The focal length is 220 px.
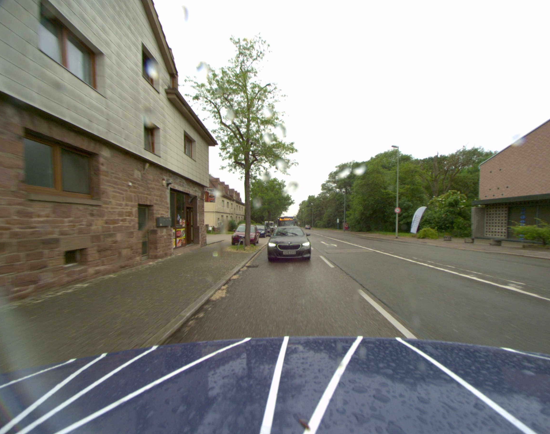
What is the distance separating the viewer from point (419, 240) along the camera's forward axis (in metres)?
20.2

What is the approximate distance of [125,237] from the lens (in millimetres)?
6817

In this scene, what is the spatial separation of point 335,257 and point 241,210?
4667 cm

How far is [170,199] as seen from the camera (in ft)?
33.7

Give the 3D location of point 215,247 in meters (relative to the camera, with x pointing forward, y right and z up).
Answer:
(14.34, -3.83, -2.02)

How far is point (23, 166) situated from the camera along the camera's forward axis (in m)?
4.59

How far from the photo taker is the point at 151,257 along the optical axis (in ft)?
27.6

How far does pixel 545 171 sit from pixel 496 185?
4.73 metres

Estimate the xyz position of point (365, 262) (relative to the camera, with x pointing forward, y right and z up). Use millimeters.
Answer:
(8932, 3862, -1918)

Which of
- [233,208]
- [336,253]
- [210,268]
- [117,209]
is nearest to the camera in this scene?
[117,209]

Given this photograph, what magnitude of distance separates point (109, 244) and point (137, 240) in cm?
115

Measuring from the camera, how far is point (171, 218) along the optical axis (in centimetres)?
1034

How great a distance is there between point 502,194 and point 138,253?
113 feet

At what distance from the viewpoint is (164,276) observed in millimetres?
6609

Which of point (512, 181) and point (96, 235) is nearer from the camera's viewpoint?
point (96, 235)

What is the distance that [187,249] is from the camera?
1134 centimetres

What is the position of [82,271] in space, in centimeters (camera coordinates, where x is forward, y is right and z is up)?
(539, -455, -131)

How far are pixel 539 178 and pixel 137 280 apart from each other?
32958mm

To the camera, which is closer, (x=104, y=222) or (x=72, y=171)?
(x=72, y=171)

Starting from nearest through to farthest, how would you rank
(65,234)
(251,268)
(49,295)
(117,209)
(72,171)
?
(49,295) < (65,234) < (72,171) < (117,209) < (251,268)

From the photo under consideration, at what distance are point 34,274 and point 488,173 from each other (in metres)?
37.3

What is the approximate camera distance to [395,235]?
1111 inches

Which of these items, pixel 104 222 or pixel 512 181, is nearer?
pixel 104 222
